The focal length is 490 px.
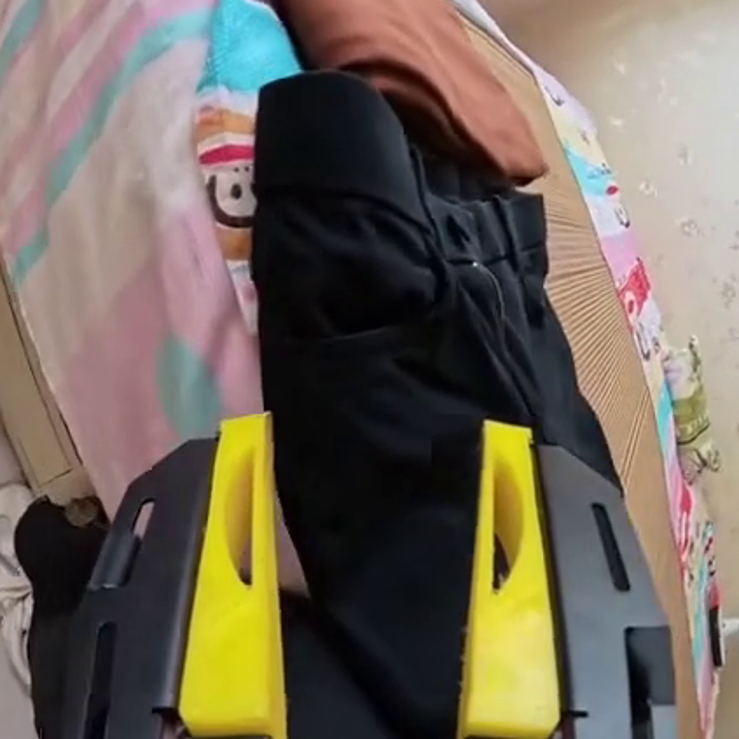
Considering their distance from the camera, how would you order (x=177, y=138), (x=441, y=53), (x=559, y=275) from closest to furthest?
(x=177, y=138) < (x=441, y=53) < (x=559, y=275)

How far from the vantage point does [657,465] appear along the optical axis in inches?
40.98

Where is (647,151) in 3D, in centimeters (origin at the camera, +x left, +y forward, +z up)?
(-112.2, 174.8, 92.8)

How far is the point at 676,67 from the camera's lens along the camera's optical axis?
1.59 metres

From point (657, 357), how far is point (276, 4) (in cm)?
165.1

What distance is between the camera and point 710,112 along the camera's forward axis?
156.2cm

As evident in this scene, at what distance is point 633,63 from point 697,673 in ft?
7.63

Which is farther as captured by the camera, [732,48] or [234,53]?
[732,48]

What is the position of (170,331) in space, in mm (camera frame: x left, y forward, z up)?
(140, 333, 29)

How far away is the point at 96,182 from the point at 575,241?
87.7cm

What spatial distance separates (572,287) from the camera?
83.2cm

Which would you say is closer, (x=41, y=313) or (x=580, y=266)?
(x=41, y=313)

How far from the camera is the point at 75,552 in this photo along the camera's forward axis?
552 mm

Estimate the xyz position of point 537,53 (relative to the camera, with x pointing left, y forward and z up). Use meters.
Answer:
(-0.720, 1.887, 1.419)

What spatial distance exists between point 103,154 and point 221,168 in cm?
12.3

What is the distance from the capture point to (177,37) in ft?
0.99

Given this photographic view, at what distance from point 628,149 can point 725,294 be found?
0.71 m

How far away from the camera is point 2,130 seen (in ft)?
1.40

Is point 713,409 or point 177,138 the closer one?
point 177,138

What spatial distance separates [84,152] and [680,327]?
212.3 centimetres

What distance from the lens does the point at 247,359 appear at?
0.31m

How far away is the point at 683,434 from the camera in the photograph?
1618 millimetres

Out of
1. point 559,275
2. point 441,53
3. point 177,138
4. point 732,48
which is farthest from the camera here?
point 732,48
